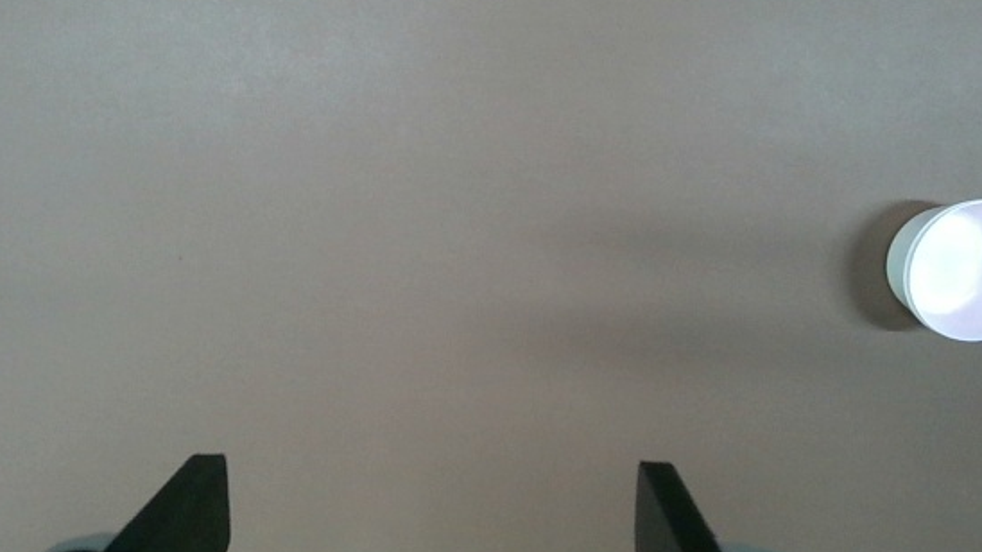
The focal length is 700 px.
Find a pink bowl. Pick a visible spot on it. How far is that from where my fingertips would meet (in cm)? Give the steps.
Where the fingertips would meet: at (433, 501), depth ≈ 16.4 cm
Pink bowl: at (970, 271), depth ≈ 59.0 cm
Ahead = object depth − fingertip depth = 59.0 − 16.4 = 42.6 cm
Right of the fingertips ≈ 43.3 cm
Down from the fingertips ≈ -3.4 cm
Straight-line distance = √(ahead² + right² + down²) = √(42.6² + 43.3² + (-3.4)²) = 60.8 cm
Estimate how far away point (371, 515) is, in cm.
64.7
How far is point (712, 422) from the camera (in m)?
0.634
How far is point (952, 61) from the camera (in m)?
0.592
